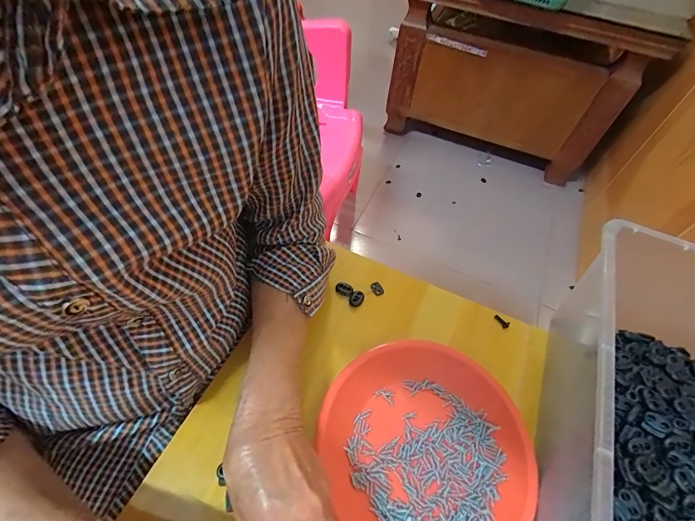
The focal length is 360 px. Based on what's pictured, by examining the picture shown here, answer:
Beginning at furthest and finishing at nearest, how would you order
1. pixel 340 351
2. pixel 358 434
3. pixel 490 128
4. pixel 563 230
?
pixel 490 128
pixel 563 230
pixel 340 351
pixel 358 434

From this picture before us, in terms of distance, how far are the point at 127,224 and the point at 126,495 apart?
29.9 centimetres

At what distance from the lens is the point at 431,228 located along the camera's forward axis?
1.144 m

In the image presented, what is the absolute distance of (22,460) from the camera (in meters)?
0.273

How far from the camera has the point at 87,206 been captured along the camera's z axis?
7.08 inches

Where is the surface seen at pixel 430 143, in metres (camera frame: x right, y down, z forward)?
(0.316, -0.445, 1.365)

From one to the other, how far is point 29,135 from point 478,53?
44.75 inches

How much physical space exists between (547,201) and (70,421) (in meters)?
1.310

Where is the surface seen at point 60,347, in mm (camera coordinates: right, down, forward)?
(-203, 61, 254)

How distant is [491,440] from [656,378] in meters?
0.178

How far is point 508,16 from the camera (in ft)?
2.953

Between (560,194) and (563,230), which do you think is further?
(560,194)

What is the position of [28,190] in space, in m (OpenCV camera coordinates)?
(-0.144, -0.032, 0.162)

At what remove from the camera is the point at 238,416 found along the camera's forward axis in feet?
0.934

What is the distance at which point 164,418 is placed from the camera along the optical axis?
353mm

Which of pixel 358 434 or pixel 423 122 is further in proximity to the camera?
pixel 423 122

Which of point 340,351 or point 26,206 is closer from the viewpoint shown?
point 26,206

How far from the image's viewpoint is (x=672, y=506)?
0.288 m

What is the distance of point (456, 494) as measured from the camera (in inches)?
12.72

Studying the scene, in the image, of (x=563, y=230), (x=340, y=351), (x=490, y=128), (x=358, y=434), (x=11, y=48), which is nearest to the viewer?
(x=11, y=48)

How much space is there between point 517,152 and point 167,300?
1251 millimetres

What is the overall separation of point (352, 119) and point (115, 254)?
82.4 cm

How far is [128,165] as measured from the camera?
7.20 inches
